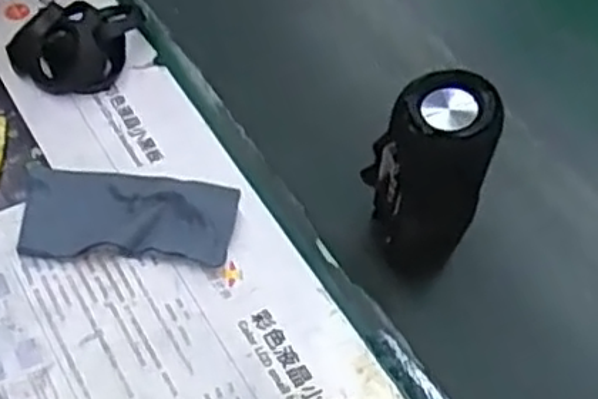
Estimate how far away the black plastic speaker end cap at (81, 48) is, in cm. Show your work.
Edges: (5, 48), (126, 48)
Actual span ≈ 10.2 cm
Span in pixels = 126 − 5 = 121 px
Focal length ≈ 810 px
Distance = focal length × actual span / span in pixels = 810 × 10.2 / 121 = 68.3 cm
